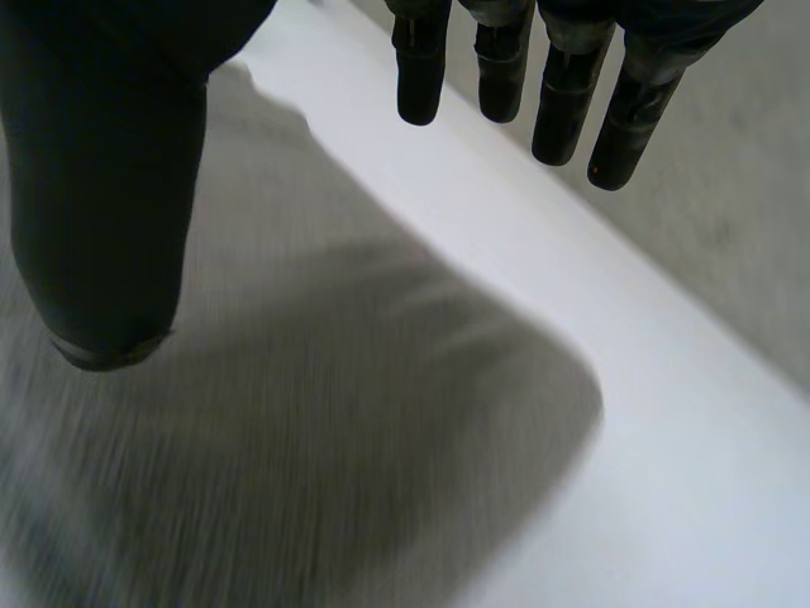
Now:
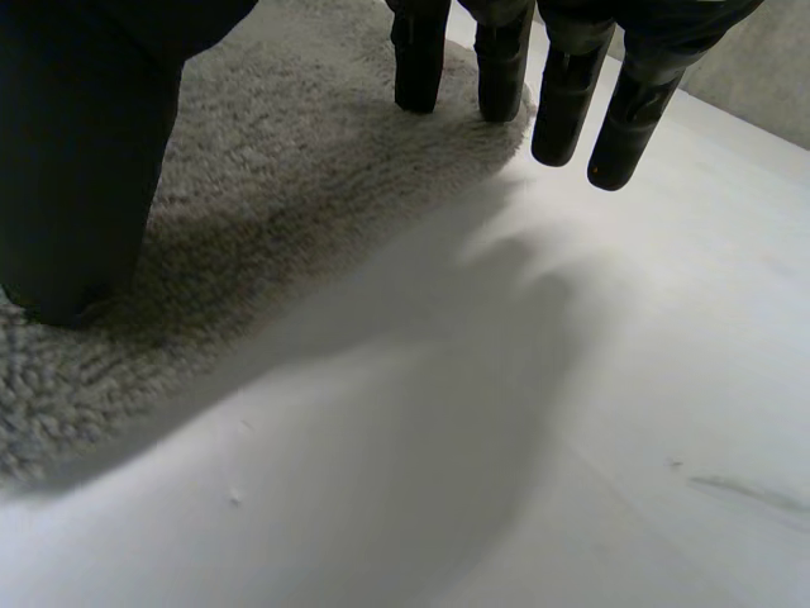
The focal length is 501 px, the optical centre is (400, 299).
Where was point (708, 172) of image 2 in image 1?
[536, 261]
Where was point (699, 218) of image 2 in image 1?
[506, 294]
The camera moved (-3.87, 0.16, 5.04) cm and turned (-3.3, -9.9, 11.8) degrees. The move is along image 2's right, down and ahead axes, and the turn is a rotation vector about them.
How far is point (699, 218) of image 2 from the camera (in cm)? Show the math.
In image 1: (506, 294)
Lens distortion: small
Without the rotation = (506, 294) rotated by (3.3, 9.9, -11.8) degrees = (594, 232)
Disparity in x = 594 - 699 = -105 px
Pixels from centre = 594 - 400 = 194 px
Depth = (focal length * move right - pixels from centre * move ahead) / disparity = (501 * (-3.87) - 194 * 5.04) / (-105) = (-1938.87 - 977.76) / (-105) = -2916.63 / (-105) = 27.8 cm
